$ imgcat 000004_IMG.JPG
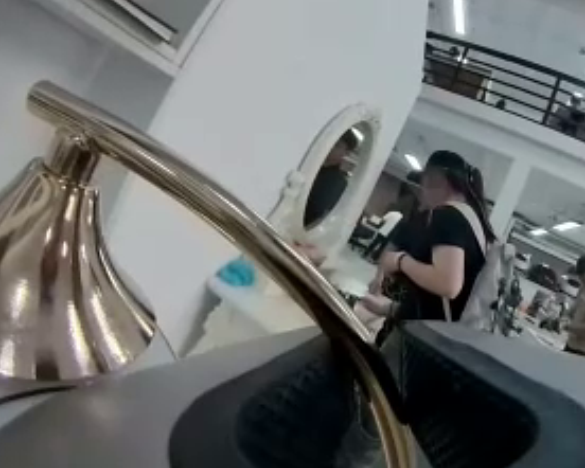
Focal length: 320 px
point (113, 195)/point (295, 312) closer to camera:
point (113, 195)
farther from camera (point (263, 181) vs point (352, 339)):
point (263, 181)
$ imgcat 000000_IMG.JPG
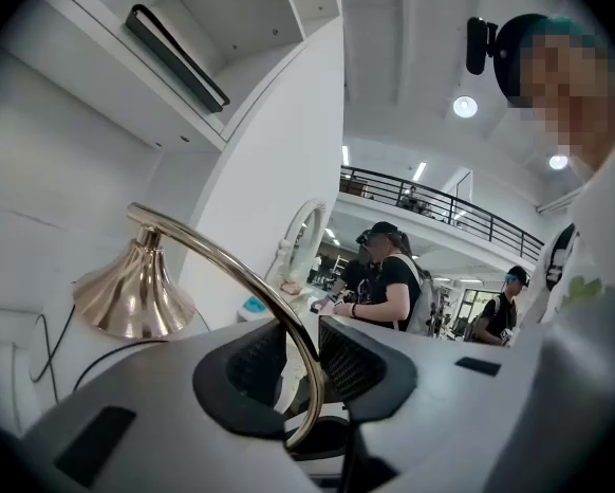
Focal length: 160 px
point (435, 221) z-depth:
129 inches
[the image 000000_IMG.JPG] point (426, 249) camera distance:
156 inches
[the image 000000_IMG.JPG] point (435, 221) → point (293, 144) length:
162 inches
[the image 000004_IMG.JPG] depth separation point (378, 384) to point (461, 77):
136 inches
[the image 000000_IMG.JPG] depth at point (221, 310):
26 inches
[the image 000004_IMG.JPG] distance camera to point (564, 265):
137 inches
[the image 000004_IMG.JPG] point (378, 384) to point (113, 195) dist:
17 inches
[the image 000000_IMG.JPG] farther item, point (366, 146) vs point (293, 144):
point (366, 146)
